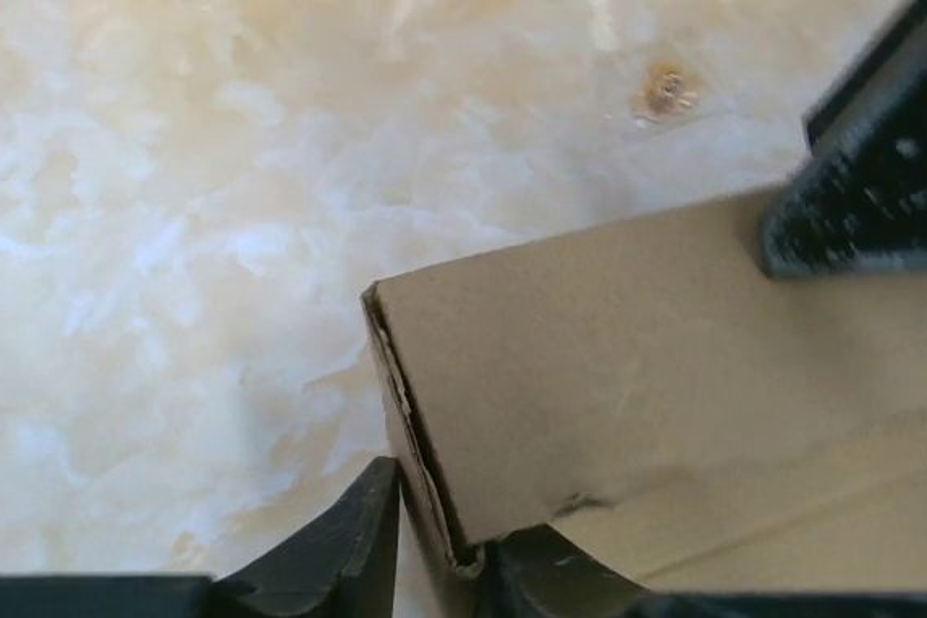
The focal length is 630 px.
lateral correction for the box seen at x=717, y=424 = right
